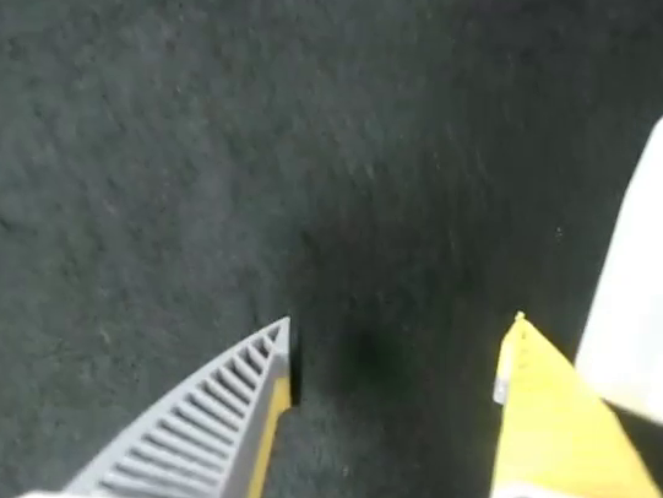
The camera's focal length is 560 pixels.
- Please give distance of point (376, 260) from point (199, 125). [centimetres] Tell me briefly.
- Between point (376, 260) and point (199, 125), the distance is 5.9 centimetres.
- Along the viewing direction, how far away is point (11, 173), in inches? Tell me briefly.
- The range from the camera to point (11, 173) is 5.8 inches.
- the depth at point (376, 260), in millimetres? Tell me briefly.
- The distance from the camera to point (376, 260) is 145 millimetres.
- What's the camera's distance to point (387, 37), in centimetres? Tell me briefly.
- Along the camera's viewing axis, point (387, 37) is 14.8 centimetres out.
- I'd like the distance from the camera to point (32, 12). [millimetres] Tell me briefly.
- The z-distance from the camera to point (32, 12) is 148 millimetres.
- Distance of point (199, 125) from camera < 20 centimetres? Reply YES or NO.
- YES
